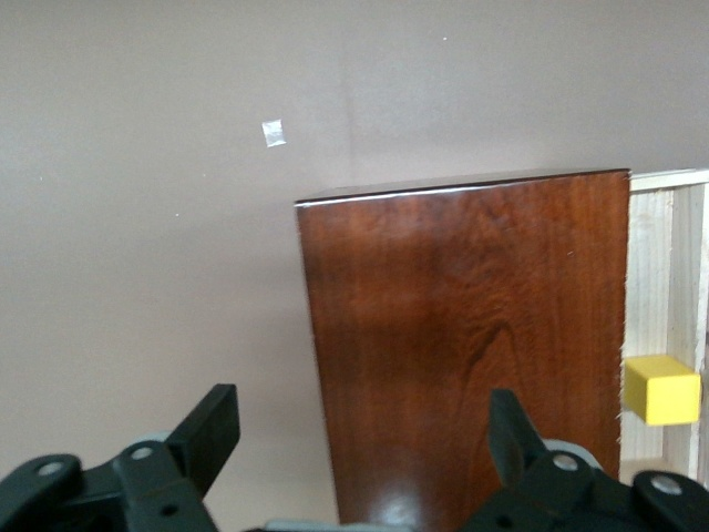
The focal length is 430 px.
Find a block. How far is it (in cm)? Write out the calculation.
Pixel: (660, 388)
Opposite edges: (662, 355), (662, 425)
Apparent span = 425 - 355 = 70 px
Actual span ≈ 6.9 cm
Depth = focal length * actual span / apparent span = 430 * 6.9 / 70 = 42.4 cm
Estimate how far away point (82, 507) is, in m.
0.10
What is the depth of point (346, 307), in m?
0.36
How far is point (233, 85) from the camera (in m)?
0.52
